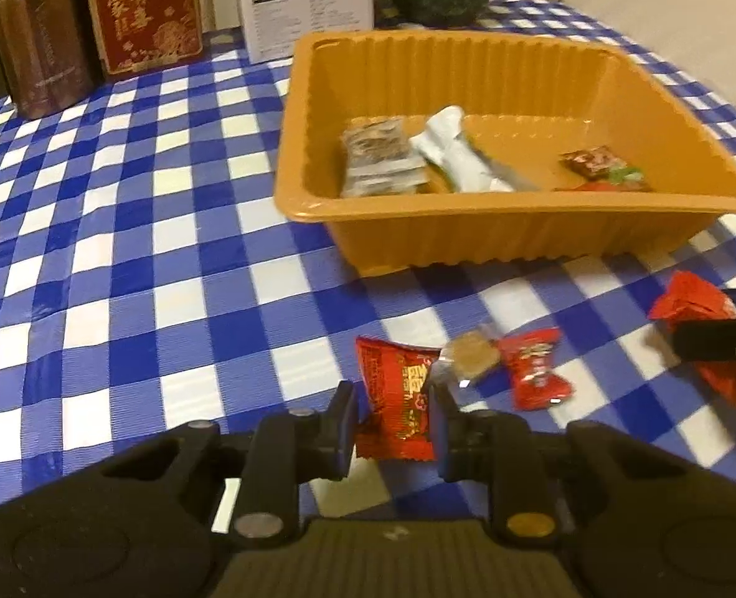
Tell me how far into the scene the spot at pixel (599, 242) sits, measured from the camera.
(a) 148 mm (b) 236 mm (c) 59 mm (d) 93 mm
b
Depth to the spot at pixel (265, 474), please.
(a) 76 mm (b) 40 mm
a
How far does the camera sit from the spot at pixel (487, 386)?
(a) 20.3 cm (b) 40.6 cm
a
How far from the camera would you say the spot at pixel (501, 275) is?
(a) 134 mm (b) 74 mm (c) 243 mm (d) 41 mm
c
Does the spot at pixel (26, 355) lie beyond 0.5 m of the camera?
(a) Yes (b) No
b
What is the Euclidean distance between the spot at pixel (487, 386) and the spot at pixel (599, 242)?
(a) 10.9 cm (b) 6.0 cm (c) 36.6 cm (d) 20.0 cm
a
